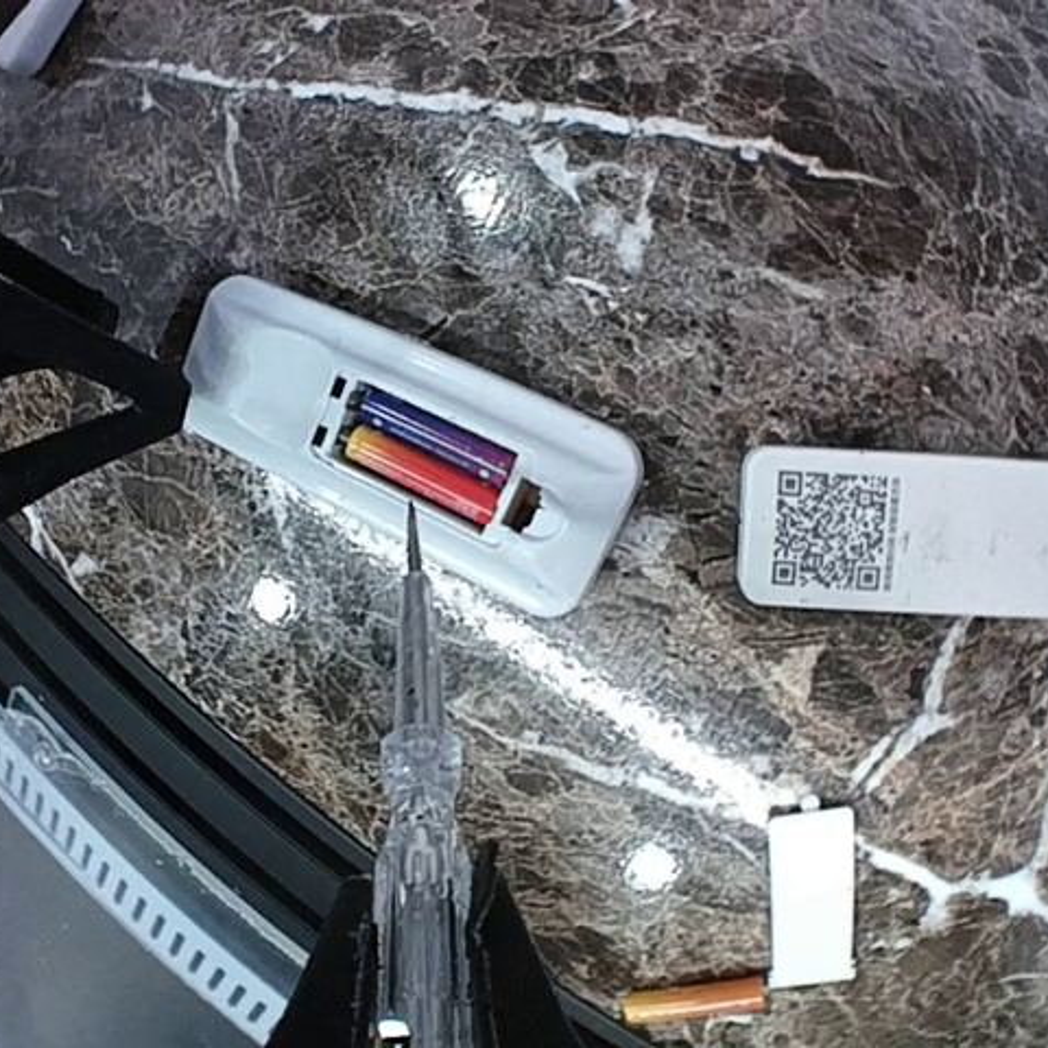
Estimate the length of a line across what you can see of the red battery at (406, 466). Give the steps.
Real size ≈ 4.1 cm
Edges: (351, 439), (495, 511)
Size in the image = √((495 - 351)² + (511 - 439)²) = 161 px
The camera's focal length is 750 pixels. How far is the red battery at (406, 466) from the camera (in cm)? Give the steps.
Distance = focal length × real size / size in the image = 750 × 4.1 / 161 = 19.1 cm
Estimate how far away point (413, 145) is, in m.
0.193
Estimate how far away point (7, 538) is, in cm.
27.6
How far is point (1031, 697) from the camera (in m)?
0.146
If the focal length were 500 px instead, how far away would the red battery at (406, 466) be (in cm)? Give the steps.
Distance = focal length × real size / size in the image = 500 × 4.1 / 161 = 12.7 cm
